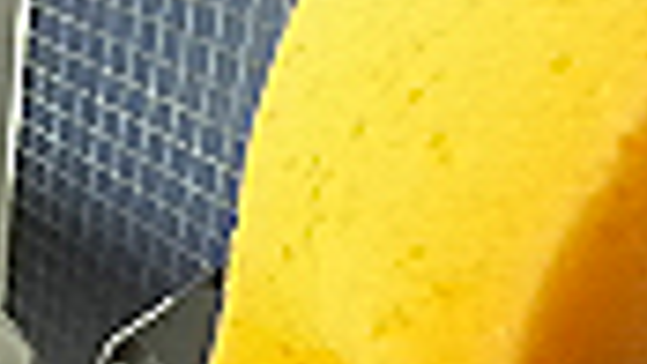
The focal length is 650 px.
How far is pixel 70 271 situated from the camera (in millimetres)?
1197

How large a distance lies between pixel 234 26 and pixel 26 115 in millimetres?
512

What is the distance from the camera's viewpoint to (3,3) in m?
1.076

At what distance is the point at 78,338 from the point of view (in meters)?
1.221

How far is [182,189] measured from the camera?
99.8cm

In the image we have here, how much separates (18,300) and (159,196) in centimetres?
48.8

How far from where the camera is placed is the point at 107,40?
1023 millimetres

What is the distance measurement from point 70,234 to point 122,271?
0.136 m

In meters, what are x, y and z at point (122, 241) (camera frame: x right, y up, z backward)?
(-0.335, -0.100, -1.100)

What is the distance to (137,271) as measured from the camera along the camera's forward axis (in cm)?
109.1

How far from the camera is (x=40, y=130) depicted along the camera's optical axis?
1.160 meters

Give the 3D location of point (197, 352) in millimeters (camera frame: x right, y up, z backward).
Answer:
(-116, -158, -604)

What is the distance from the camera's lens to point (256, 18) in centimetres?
86.0

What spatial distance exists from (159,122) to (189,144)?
0.219 ft

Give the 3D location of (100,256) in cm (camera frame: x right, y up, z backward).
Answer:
(-38.6, -12.9, -114.1)

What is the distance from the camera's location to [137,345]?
25.87 inches
